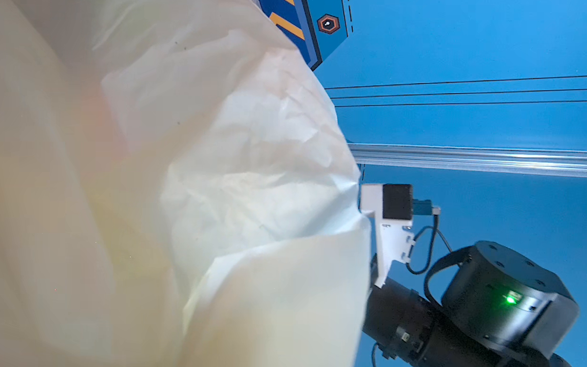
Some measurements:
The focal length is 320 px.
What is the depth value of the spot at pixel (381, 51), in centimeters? 69.5
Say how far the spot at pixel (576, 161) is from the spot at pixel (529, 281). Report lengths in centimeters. 78.8
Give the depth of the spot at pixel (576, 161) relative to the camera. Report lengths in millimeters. 865
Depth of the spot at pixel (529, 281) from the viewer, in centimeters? 26.5
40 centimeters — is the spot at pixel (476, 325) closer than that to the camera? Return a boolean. True
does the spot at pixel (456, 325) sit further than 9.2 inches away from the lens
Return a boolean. True
